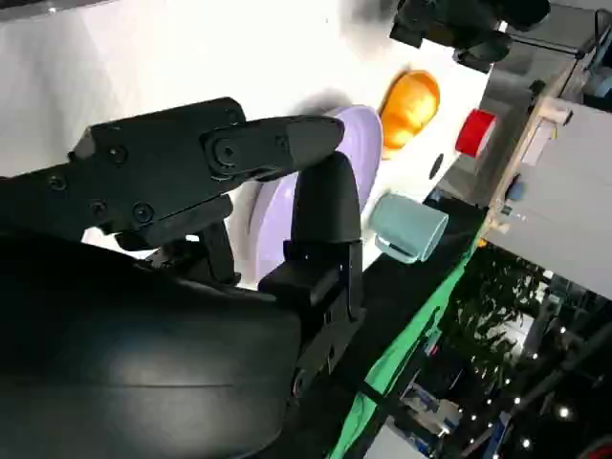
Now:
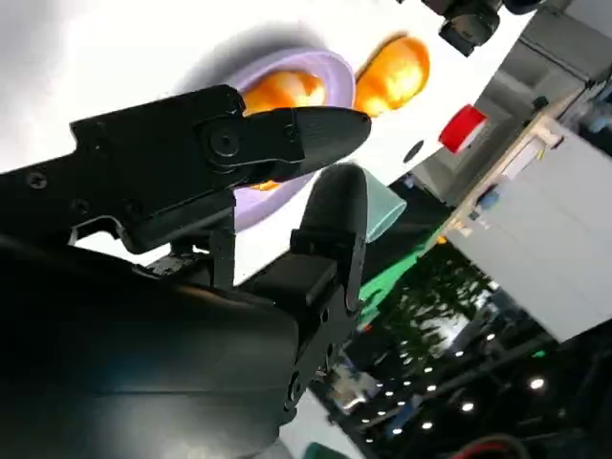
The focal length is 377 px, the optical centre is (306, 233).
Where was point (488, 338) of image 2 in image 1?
[561, 331]
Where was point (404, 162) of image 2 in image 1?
[430, 178]
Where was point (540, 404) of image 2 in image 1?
out of view
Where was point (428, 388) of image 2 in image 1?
[515, 401]
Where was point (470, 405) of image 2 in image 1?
[566, 410]
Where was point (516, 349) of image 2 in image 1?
[597, 335]
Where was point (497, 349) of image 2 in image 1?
[575, 341]
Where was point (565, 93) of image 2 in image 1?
[559, 70]
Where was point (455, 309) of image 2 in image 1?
[516, 309]
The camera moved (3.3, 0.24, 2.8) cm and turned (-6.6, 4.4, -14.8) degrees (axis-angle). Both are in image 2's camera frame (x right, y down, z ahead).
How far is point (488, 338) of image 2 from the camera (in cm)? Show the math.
Same point in image 1: (561, 331)
Lens distortion: small
Without the rotation = (561, 331) rotated by (6.6, -4.4, 14.8) degrees = (489, 336)
Shift in y = 336 − 338 = -2 px, too small to triangulate
Depth ≈ 421.9 cm
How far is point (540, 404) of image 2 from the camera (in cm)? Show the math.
Same point in image 1: out of view, so can't triangulate
Depth ≈ 391.5 cm
